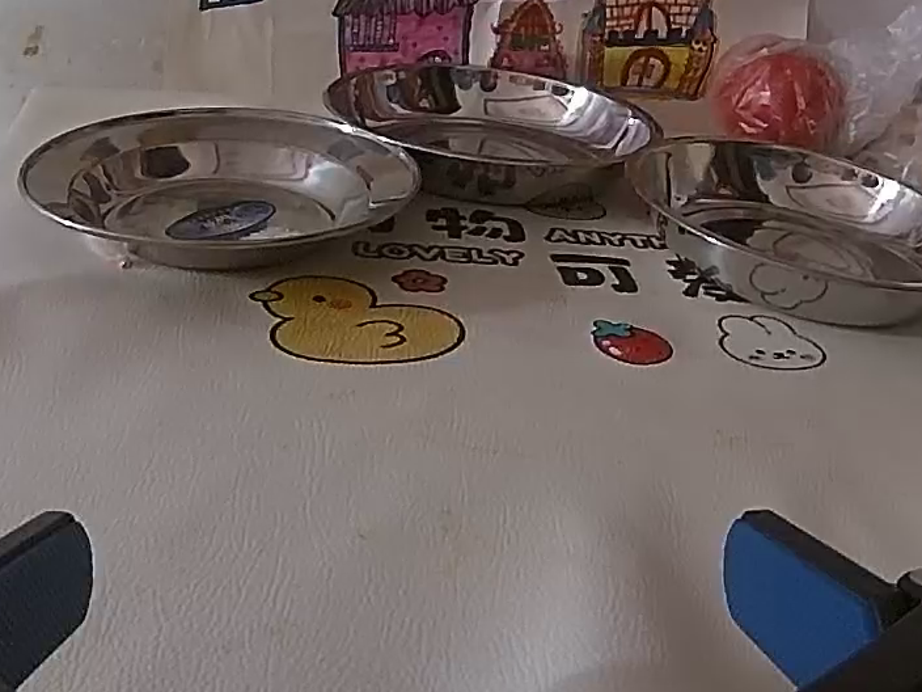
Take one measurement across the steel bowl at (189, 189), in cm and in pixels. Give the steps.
Real size ≈ 15.8 cm
Edges: (20, 189), (418, 189)
Size in pixels = 418 - 20 = 398 px
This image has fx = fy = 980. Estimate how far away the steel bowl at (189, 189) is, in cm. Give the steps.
Depth = focal length * real size / size in pixels = 980 * 15.8 / 398 = 38.9 cm
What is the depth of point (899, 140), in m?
0.491
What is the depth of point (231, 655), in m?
0.194
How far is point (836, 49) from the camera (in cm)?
52.2
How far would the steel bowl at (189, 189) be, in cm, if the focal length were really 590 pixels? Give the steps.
Depth = focal length * real size / size in pixels = 590 * 15.8 / 398 = 23.4 cm
